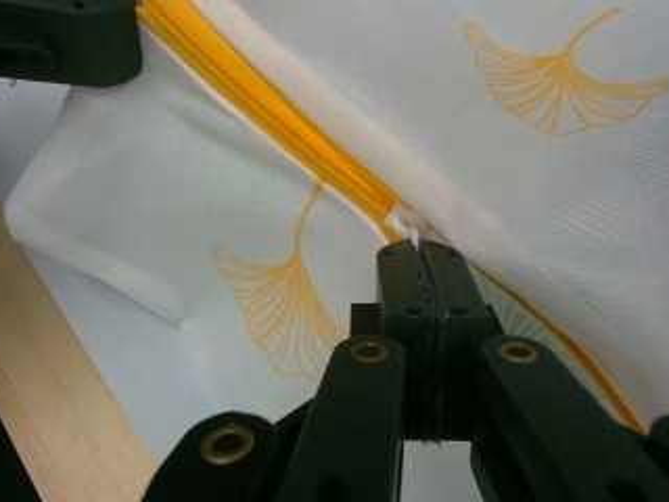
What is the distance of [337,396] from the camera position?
0.060 meters

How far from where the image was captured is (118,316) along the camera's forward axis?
0.179 meters

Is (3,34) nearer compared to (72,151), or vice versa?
(3,34)

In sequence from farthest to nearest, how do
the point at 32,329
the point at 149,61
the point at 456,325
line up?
the point at 32,329 > the point at 149,61 > the point at 456,325

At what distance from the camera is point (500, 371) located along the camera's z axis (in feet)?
0.203

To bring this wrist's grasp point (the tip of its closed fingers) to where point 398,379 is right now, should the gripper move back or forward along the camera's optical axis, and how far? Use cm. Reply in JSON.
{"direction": "back", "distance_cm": 4.9}

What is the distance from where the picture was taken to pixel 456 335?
74 millimetres

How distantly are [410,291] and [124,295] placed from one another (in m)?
0.137

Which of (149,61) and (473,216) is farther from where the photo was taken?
(149,61)

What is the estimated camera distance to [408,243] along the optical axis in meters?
0.103

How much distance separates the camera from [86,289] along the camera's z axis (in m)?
0.186

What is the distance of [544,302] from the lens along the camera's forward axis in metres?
0.095

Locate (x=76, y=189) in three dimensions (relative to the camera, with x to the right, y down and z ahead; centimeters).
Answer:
(-8.2, -2.0, 15.3)

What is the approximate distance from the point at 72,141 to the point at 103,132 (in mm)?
10

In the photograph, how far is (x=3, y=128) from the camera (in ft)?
0.712

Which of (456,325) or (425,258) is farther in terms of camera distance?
(425,258)

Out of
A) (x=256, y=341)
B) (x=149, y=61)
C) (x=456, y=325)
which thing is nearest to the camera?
(x=456, y=325)

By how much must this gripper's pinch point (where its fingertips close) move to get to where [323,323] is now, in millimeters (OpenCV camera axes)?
(-22, 16, 31)

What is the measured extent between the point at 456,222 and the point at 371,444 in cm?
6.0

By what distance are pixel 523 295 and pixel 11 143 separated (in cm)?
22.5

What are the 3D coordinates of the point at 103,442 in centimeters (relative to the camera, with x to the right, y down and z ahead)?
(-8.2, 6.9, 17.0)

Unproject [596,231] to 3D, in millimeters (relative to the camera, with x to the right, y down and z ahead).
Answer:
(58, -4, 96)

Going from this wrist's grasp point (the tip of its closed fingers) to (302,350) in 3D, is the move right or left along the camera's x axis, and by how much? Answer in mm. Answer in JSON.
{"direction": "left", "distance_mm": 29}

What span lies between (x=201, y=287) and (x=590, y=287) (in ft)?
0.405

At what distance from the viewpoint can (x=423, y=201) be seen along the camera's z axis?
10.3 cm

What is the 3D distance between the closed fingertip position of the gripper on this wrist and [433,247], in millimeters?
15
